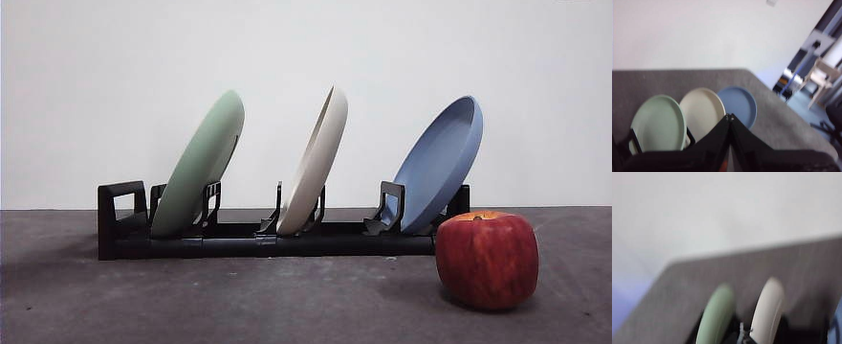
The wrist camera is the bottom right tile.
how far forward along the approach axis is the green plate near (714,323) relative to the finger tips 35.2 cm.
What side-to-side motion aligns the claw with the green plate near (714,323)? Left by 5.4 cm.
